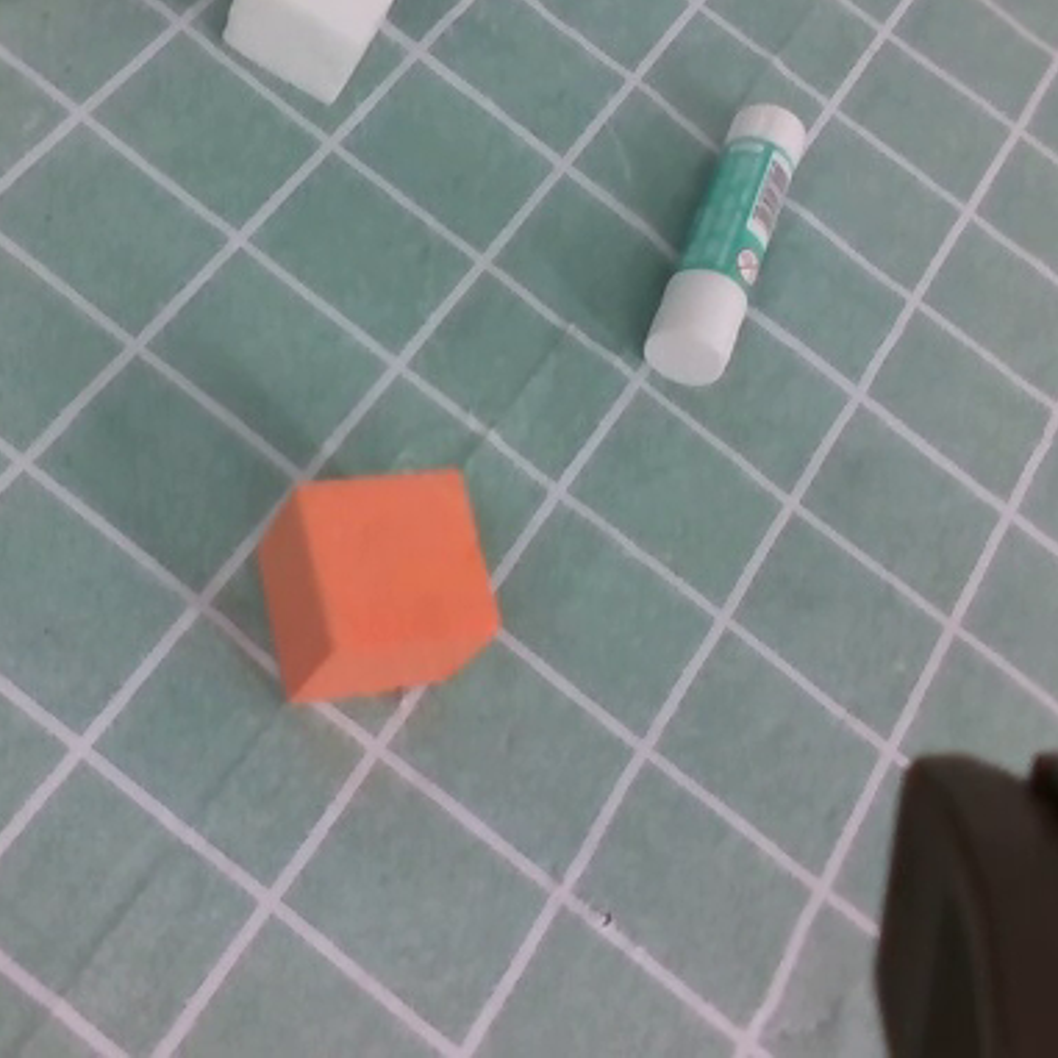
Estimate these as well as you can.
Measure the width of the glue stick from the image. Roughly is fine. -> 2 centimeters
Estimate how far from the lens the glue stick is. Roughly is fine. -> 41 centimeters
